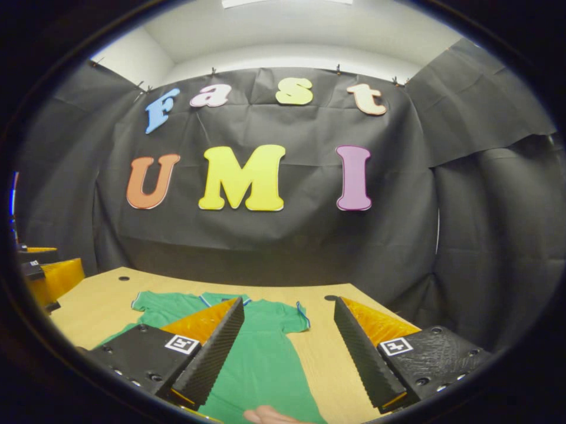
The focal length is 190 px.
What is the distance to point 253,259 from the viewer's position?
2.337 ft

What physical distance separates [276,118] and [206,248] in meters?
0.75

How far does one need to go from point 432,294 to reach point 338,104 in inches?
47.08

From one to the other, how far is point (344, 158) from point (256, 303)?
2.365ft

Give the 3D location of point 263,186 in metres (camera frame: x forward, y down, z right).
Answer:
(0.749, -0.114, -0.077)

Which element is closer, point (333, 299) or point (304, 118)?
point (333, 299)

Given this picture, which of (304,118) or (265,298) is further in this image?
(304,118)

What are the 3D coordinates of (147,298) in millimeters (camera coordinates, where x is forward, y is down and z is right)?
(445, 322, -465)

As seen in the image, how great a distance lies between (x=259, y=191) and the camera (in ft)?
2.45

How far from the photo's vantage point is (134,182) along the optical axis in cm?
71.9

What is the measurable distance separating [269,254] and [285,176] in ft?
1.19

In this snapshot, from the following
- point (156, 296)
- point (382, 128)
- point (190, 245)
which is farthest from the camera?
point (382, 128)

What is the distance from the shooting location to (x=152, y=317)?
1.114 feet

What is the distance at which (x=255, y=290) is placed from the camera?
2.208 ft

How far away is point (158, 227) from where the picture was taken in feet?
2.25

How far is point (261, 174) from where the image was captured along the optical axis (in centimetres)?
75.9

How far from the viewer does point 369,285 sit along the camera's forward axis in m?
0.71
